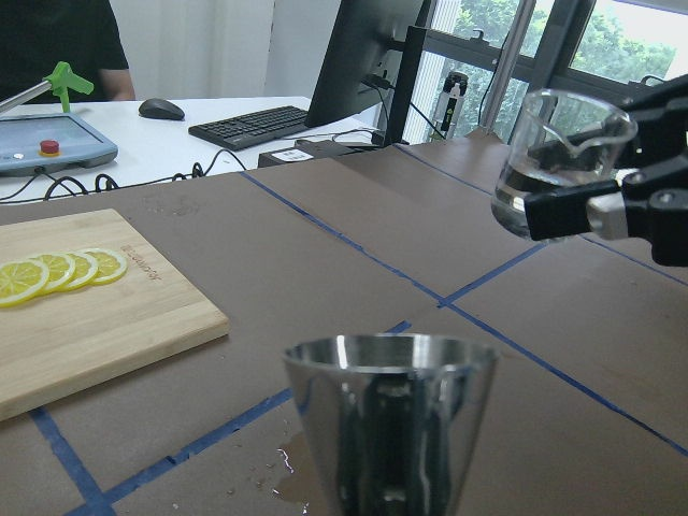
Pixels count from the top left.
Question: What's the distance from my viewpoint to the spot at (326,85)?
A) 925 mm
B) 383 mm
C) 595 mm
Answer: A

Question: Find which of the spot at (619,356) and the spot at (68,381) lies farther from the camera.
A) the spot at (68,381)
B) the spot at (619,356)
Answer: B

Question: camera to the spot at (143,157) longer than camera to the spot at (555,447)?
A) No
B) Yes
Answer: B

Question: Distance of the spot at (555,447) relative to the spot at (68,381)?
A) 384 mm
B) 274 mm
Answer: A

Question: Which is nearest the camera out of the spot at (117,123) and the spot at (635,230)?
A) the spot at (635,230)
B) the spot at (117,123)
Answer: A

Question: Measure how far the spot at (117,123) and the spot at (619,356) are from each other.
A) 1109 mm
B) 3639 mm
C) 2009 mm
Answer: A

